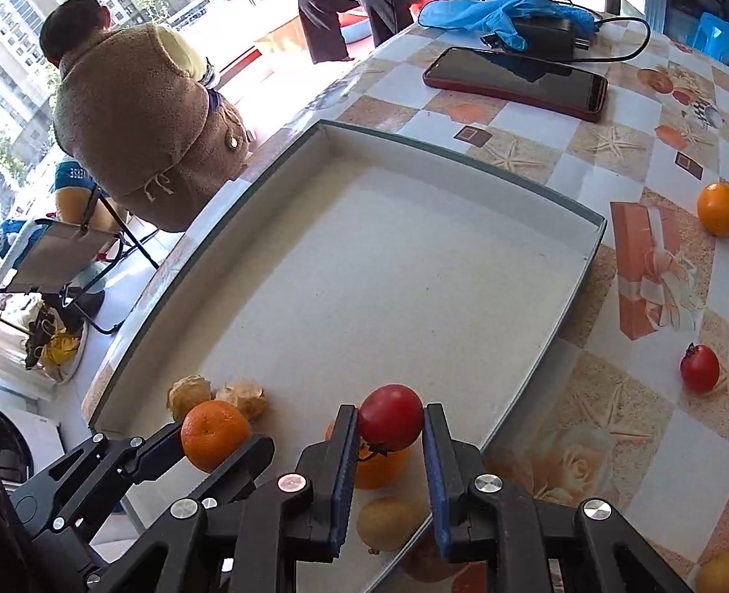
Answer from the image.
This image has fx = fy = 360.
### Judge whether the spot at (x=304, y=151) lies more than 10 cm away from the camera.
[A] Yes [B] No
A

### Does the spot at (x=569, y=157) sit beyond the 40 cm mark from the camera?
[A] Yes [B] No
B

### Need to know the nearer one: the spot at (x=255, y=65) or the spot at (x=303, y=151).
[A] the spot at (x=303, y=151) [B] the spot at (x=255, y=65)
A

